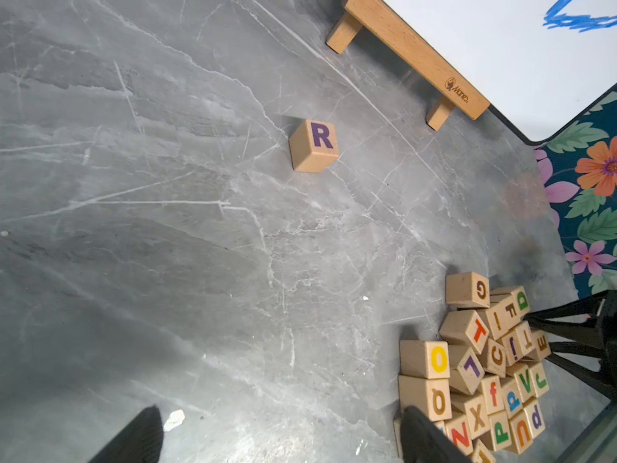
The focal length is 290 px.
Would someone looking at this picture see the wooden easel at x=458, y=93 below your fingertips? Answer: no
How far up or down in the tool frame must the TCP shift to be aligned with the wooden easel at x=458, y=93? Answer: 9.7 centimeters up
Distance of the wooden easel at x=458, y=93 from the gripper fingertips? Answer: approx. 36.3 centimeters
